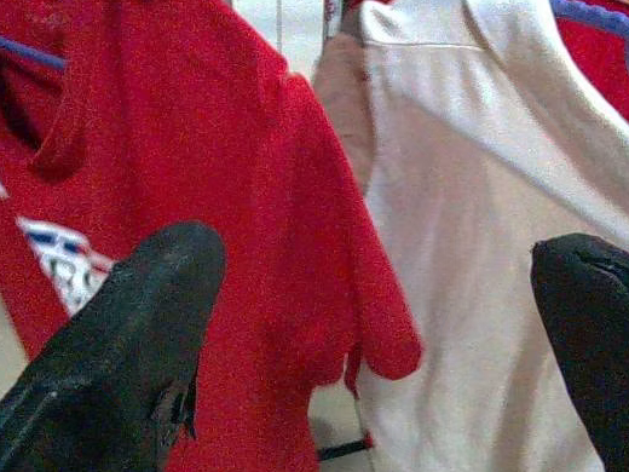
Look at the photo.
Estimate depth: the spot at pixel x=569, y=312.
85 mm.
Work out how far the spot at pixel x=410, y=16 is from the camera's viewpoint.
270 mm.
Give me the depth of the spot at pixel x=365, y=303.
269 mm.
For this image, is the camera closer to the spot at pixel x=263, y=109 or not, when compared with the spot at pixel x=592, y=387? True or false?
False.
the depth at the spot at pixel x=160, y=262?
80 mm.
